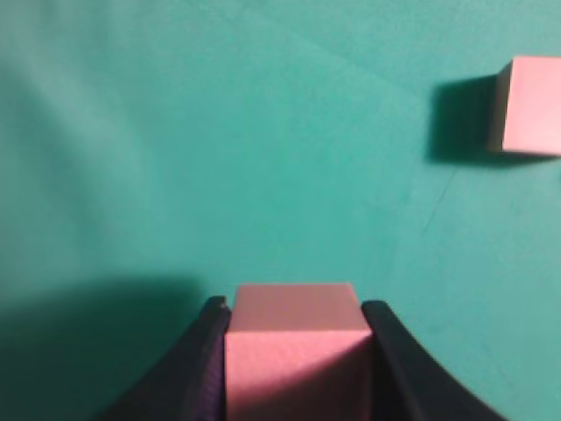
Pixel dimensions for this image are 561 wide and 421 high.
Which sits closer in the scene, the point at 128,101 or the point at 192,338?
the point at 192,338

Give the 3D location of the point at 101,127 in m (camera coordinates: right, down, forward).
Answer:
(-0.084, -0.039, 0.237)

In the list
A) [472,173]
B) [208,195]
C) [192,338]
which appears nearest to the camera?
[192,338]

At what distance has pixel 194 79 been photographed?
225 millimetres

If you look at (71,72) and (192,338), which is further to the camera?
(71,72)

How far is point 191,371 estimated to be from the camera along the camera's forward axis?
0.282 feet

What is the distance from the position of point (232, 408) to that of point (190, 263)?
13.1cm

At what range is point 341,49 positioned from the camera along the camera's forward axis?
0.209 metres

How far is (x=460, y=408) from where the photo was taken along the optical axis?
0.075 metres

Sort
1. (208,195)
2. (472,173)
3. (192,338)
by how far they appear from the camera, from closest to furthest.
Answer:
(192,338) < (472,173) < (208,195)

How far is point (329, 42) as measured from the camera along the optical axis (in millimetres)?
210

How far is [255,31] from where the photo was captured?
0.712 ft

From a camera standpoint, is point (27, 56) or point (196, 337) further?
point (27, 56)

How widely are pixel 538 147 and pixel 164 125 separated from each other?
0.509 ft

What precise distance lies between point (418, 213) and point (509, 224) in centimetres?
3.5

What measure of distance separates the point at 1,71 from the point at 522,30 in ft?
0.788

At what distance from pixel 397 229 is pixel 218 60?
108 mm

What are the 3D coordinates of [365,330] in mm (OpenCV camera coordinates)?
(17, 24, 101)

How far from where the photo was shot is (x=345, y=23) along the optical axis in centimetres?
20.8

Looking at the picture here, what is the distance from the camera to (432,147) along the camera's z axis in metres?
0.202

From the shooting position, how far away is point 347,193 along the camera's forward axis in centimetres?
21.1

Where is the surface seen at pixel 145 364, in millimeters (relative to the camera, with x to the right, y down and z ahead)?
(-62, 71, 238)

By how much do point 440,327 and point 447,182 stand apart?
0.195 ft
